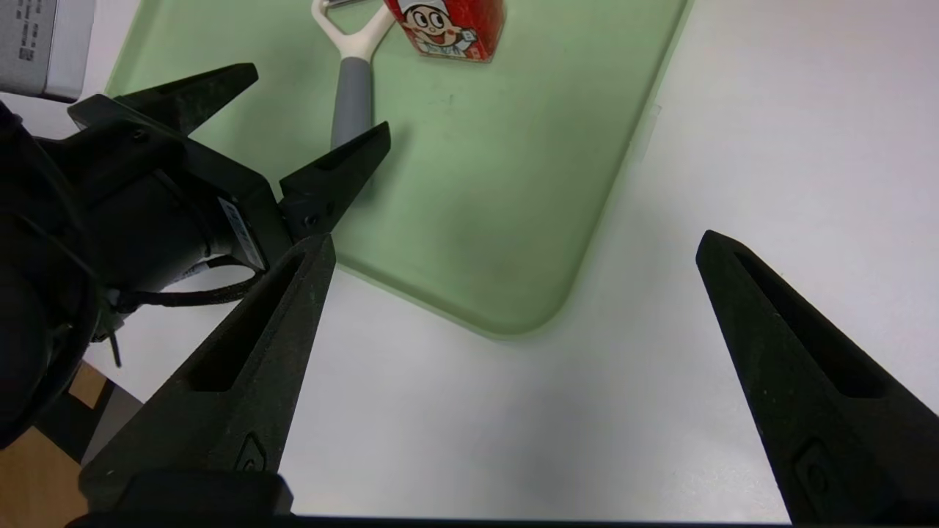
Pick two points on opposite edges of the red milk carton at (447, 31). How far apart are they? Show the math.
Actual span ≈ 5.1 cm
Endpoints: (405, 31), (500, 31)
Span in pixels = 500 - 405 = 95 px
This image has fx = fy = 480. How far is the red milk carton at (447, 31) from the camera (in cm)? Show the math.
Depth = focal length * actual span / span in pixels = 480 * 5.1 / 95 = 25.8 cm
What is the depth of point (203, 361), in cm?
8.0
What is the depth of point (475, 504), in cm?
24.1
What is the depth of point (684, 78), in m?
0.236
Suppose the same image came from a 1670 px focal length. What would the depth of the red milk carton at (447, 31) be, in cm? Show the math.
Depth = focal length * actual span / span in pixels = 1670 * 5.1 / 95 = 89.7 cm
